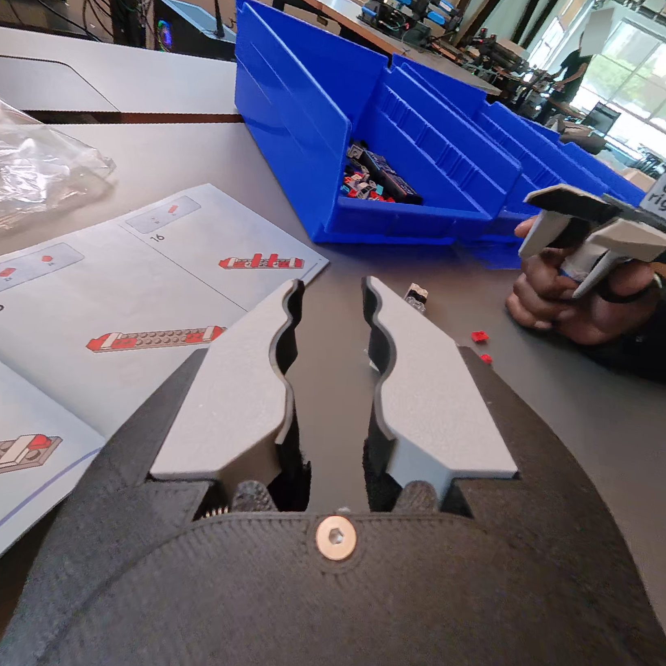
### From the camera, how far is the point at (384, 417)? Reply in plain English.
It's about 75 mm away.

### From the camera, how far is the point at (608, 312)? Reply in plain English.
It's about 284 mm away.

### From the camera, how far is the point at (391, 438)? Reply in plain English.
It's about 71 mm away.

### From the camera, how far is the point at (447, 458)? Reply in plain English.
It's about 67 mm away.

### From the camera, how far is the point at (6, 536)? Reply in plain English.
It's about 98 mm away.

